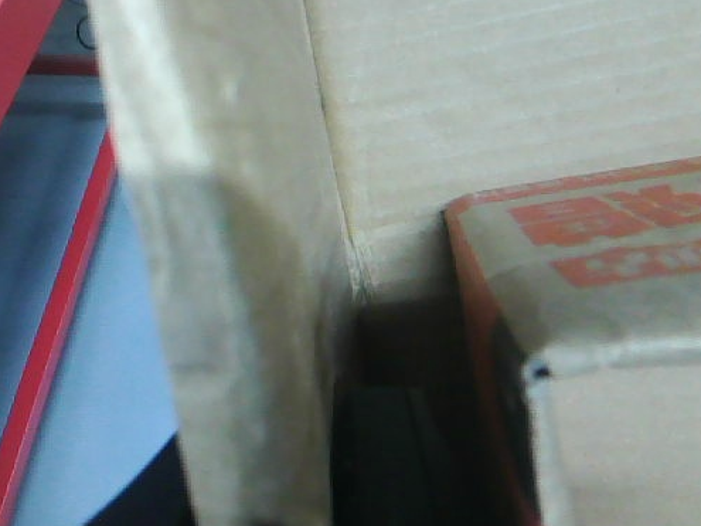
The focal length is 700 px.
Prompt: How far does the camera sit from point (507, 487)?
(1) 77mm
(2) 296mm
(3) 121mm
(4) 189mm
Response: 3

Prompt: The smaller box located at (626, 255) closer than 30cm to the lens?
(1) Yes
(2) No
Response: 1

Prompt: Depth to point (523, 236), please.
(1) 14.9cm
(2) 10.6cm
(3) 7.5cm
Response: 1

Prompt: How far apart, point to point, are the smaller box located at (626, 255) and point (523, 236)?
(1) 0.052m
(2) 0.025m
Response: 2

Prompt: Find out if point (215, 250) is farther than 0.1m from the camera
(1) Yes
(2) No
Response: 2

